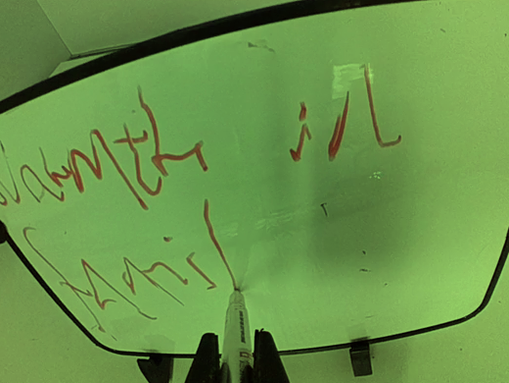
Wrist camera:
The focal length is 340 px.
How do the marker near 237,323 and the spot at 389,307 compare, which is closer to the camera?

Looks like the marker near 237,323.

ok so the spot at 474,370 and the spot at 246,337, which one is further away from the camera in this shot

Looks like the spot at 474,370.

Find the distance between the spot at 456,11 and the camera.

About 3.6 inches from the camera.

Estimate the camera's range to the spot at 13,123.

Close to 5.0 inches.

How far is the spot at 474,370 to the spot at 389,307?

I get 4.1 inches.

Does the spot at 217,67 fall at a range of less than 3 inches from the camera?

No

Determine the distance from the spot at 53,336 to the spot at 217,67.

roughly 12.6 inches

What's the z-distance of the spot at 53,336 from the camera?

Maybe 11.1 inches.

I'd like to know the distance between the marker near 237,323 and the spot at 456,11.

It comes to 5.4 inches.

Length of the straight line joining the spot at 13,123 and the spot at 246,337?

Approximately 5.4 inches.

